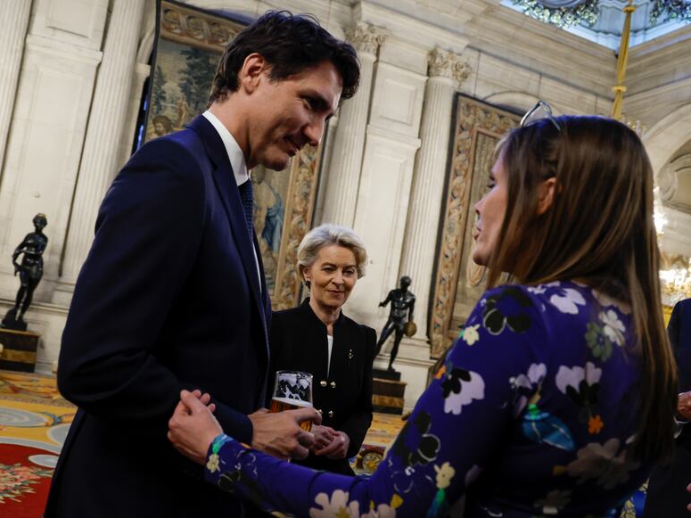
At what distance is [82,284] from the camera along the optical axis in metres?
1.21

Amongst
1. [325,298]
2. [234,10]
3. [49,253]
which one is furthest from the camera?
[234,10]

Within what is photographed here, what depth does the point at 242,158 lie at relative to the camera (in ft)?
5.04

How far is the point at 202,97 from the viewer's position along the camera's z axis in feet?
35.9

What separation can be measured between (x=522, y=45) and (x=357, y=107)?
4.46m

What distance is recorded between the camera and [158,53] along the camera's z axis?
10.5 m

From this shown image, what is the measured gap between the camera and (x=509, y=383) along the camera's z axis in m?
0.94

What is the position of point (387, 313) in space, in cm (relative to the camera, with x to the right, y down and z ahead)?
(74, 96, 1197)

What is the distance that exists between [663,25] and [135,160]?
1578 centimetres

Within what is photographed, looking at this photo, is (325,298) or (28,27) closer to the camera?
(325,298)

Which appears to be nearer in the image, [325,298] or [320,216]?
[325,298]

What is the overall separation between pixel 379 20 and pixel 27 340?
25.8 ft

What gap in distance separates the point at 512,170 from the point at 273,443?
672 millimetres

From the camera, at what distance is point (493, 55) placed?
13.9 m

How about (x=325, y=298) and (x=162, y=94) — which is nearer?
(x=325, y=298)

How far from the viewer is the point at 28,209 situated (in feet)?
32.2

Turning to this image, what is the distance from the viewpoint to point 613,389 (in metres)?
1.00

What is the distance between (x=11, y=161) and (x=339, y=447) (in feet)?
30.5

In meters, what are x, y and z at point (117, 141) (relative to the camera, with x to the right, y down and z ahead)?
(-3.54, -1.83, 10.50)

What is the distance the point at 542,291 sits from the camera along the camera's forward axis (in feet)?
3.31

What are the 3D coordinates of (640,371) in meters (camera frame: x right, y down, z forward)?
(0.45, 0.17, 1.04)

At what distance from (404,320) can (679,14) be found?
29.7 ft

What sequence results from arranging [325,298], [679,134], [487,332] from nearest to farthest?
[487,332] < [325,298] < [679,134]
